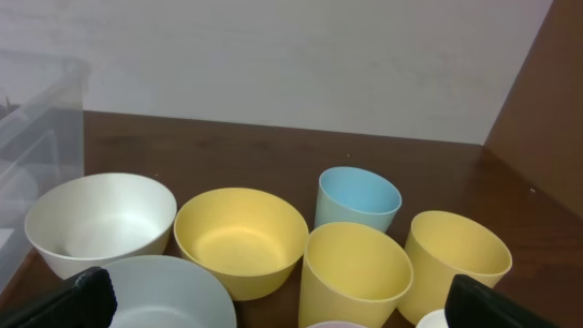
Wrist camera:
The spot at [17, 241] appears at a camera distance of 0.27 m.
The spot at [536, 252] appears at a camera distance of 0.42 m.
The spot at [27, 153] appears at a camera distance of 0.26 m.
